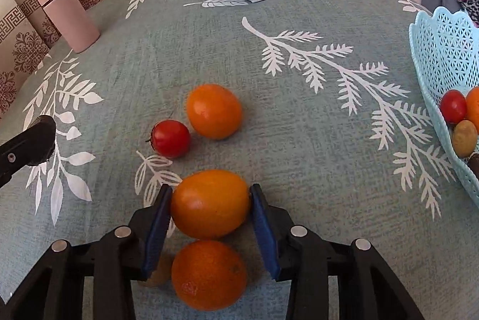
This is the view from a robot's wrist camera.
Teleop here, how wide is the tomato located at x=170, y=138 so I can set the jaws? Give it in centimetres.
Around 2.8cm across.

